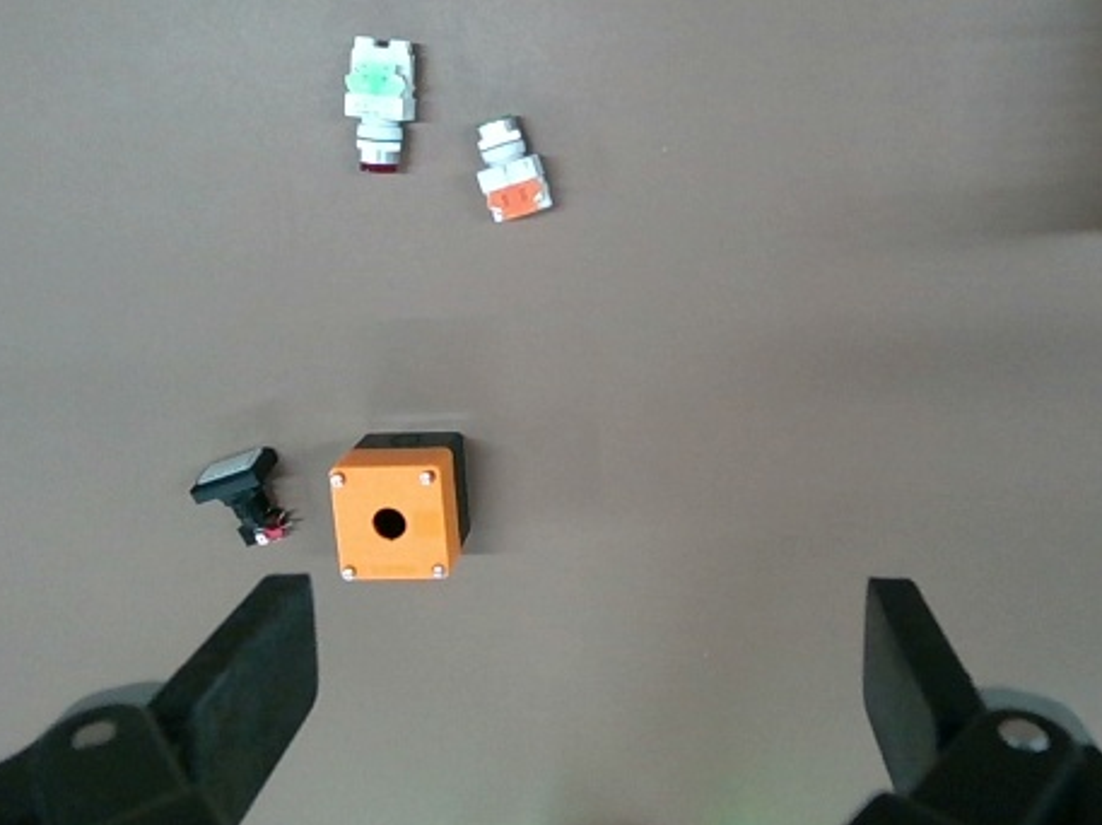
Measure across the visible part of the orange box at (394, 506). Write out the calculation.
Real size ≈ 8.6 cm
Endpoints: (332, 510), (467, 503)
Apparent size = √((467 − 332)² + (510 − 503)²) = 135 px
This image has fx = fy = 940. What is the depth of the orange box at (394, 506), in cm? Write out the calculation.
Depth = focal length × real size ÷ apparent size = 940 × 8.6 ÷ 135 = 59.9 cm
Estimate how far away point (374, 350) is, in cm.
63.7
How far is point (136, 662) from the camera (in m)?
0.69
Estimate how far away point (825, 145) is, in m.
0.60
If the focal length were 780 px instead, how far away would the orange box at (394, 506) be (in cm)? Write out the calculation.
Depth = focal length × real size ÷ apparent size = 780 × 8.6 ÷ 135 = 49.7 cm
